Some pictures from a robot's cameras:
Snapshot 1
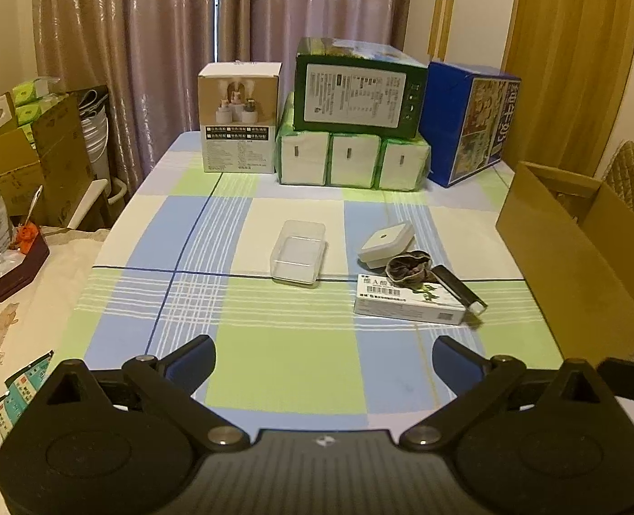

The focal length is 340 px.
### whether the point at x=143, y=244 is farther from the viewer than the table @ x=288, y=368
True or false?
True.

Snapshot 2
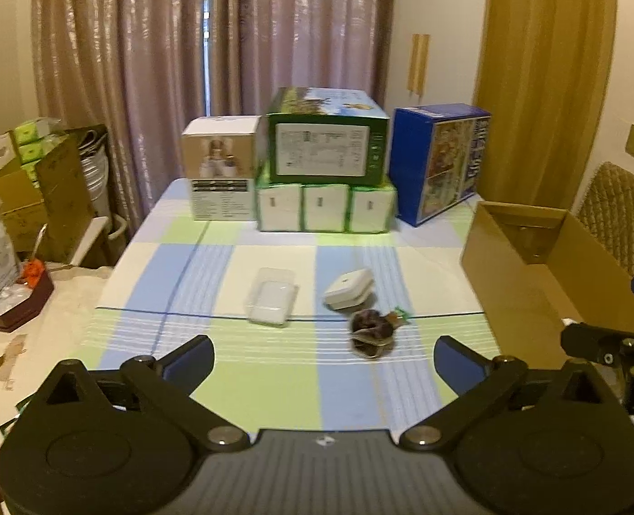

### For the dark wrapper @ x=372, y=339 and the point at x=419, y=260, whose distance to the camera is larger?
The point at x=419, y=260.

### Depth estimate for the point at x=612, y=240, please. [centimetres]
Approximately 69 centimeters.

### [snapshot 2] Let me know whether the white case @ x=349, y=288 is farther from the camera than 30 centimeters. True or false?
True.

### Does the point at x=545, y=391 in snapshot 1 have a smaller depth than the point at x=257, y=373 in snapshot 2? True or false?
True.

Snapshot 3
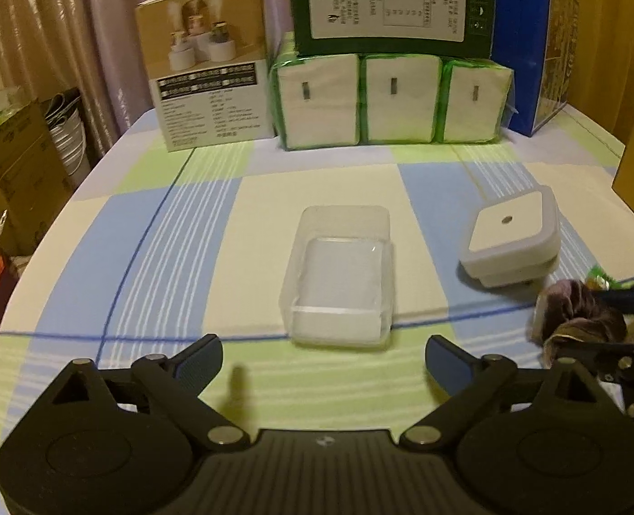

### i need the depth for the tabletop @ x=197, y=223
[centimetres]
Approximately 26 centimeters.

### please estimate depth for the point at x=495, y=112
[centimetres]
Approximately 31 centimeters.

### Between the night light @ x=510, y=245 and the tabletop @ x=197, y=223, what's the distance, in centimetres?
Approximately 23 centimeters.

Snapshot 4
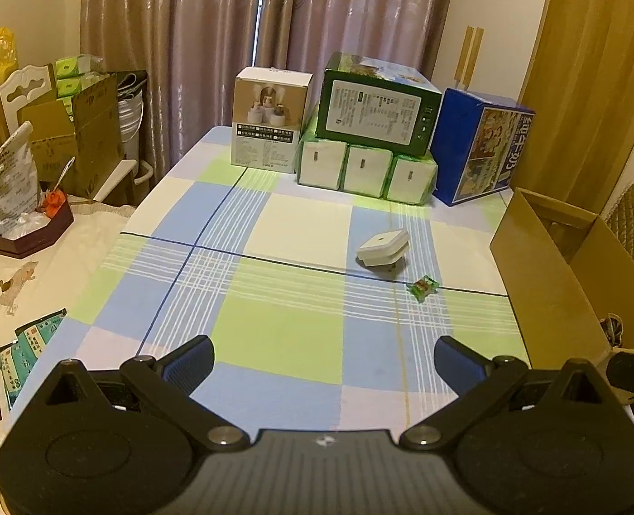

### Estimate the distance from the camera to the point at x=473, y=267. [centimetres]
Approximately 51 centimeters.

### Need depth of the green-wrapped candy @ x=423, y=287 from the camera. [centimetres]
Approximately 45 centimeters.

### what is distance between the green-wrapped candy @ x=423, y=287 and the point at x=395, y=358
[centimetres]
Approximately 12 centimeters.

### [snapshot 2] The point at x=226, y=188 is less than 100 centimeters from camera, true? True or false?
True.

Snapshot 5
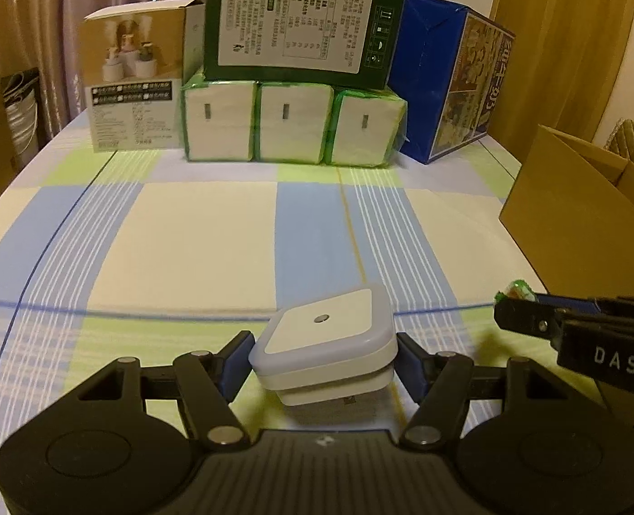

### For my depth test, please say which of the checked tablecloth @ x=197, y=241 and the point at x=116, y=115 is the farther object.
The point at x=116, y=115.

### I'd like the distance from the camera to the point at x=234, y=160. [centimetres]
Approximately 37 centimeters.

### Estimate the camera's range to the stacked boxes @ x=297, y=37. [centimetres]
Approximately 29 centimeters.

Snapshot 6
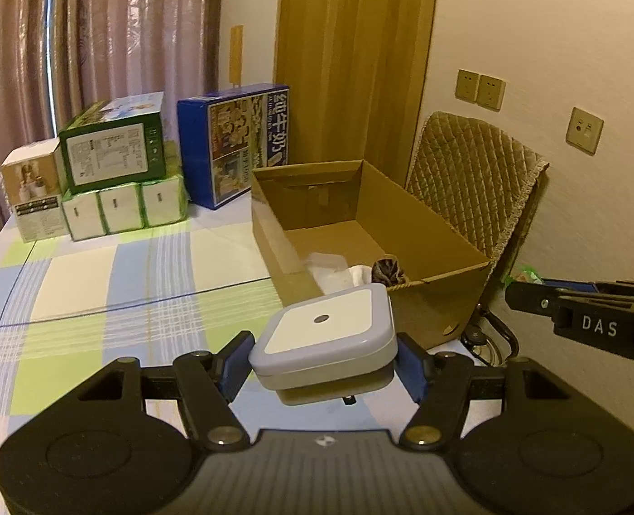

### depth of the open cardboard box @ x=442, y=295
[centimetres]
Approximately 35 centimeters.

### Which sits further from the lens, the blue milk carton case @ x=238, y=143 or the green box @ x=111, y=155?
The blue milk carton case.

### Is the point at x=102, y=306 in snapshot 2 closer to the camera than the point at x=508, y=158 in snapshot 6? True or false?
True.

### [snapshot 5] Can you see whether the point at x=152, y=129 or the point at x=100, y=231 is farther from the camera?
The point at x=152, y=129.

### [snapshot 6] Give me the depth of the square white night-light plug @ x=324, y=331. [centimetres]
Approximately 13 centimeters.

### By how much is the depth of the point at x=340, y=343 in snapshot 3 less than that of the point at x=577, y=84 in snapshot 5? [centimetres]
40 centimeters.

